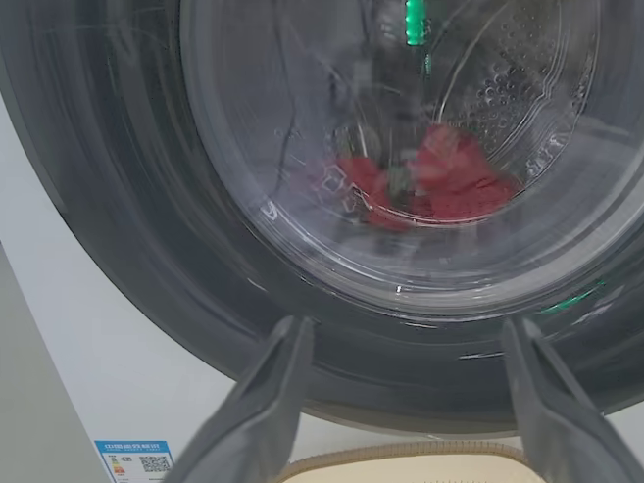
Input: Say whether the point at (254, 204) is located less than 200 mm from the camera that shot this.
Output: no
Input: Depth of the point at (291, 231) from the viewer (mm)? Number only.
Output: 365
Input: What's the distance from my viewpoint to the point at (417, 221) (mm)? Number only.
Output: 406
